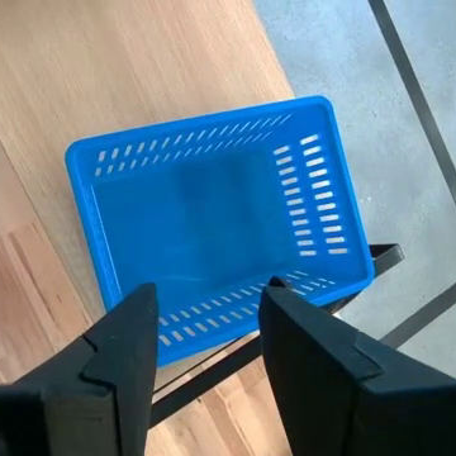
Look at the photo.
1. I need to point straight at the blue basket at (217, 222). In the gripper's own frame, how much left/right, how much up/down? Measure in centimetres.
1.9 centimetres right, 3.5 centimetres down
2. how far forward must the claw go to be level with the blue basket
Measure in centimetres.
15.8 centimetres
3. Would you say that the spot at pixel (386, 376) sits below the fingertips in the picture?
yes
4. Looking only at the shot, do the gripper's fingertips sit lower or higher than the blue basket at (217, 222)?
lower
